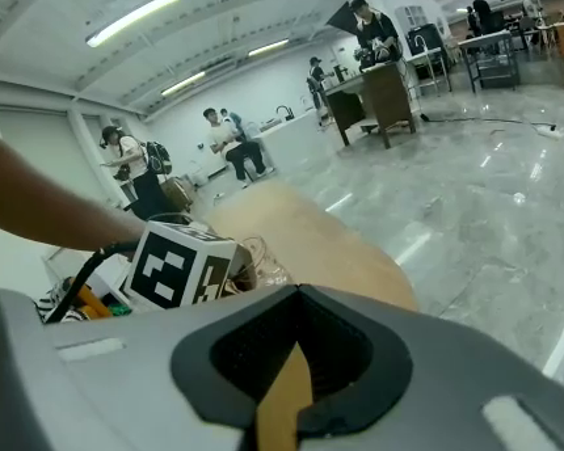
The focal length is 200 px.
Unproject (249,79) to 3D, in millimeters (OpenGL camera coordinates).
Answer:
(-780, 3201, -3641)

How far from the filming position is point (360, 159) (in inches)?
65.75

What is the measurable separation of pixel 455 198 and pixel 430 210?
15.0cm

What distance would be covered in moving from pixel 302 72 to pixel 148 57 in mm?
3210

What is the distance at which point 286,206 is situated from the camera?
22.36 inches

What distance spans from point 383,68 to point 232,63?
12.301 feet

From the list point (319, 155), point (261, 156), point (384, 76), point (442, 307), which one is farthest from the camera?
point (261, 156)

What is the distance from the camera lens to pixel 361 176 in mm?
1416

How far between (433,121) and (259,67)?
12.596ft

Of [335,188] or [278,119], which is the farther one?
[278,119]

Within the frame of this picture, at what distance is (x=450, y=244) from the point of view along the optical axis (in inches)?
25.36

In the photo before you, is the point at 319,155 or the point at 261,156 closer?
the point at 319,155

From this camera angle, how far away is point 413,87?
92.02 inches

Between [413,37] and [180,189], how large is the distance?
16.185ft

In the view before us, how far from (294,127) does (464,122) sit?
189.5 centimetres

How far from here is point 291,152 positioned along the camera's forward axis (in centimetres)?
243.2

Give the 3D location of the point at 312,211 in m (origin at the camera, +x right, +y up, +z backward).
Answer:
(0.074, 0.032, -0.472)

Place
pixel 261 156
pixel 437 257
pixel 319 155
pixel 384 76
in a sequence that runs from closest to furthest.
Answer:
pixel 437 257 → pixel 384 76 → pixel 319 155 → pixel 261 156

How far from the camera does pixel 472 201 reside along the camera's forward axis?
2.279 feet

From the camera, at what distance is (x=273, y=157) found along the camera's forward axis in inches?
95.16

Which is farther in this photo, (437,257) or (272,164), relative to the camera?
(272,164)

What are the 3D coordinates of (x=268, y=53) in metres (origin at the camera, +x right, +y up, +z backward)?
(-0.390, 3.837, -3.435)

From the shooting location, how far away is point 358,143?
2043 mm
